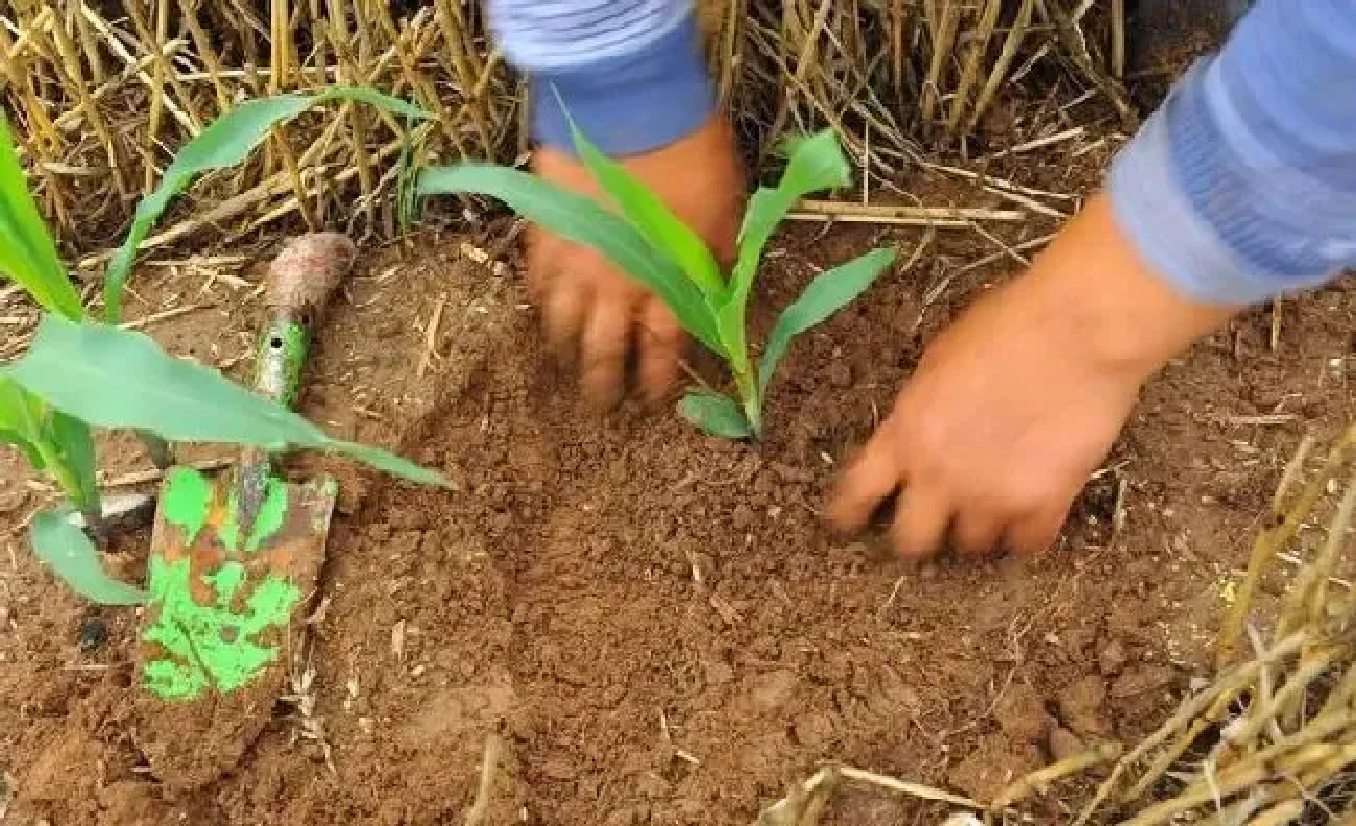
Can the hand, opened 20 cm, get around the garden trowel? Yes
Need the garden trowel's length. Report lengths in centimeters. 28.1 cm end to end.
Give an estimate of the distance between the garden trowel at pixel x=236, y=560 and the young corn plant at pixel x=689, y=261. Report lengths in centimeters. Roughly 28.6 cm in a straight line.
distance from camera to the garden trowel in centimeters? That's 126.6 cm.
